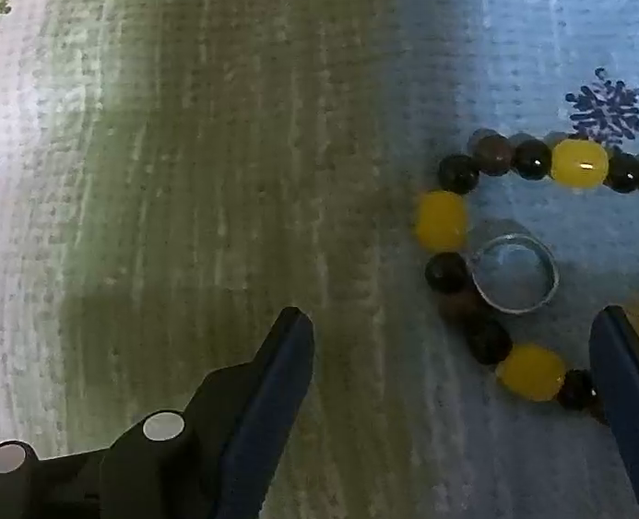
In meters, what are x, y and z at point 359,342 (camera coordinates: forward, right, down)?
(0.127, 0.008, 0.019)

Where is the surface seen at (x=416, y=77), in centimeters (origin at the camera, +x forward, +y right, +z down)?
(13.3, 2.3, -4.4)

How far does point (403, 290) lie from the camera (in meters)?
0.127

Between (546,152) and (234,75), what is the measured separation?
3.19 inches

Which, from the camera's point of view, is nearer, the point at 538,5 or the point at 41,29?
the point at 538,5

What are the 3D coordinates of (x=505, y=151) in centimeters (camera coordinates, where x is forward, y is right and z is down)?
(12.5, 4.3, -2.5)

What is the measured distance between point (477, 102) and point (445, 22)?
2.4cm

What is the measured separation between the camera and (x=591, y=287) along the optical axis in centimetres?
12.0

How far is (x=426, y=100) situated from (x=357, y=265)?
0.044 meters

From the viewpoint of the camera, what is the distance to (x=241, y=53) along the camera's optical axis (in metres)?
0.142

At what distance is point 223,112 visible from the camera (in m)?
0.140

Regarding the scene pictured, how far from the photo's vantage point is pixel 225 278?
13.3cm

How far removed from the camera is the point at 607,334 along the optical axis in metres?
0.096

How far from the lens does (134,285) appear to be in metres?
0.136

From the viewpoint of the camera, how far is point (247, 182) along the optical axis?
13.6 cm

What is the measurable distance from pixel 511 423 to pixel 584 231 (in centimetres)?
4.8

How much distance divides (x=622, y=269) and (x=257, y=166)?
0.091 meters

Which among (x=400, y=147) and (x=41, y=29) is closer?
(x=400, y=147)

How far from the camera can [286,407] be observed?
0.103m

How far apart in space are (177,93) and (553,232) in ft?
0.333
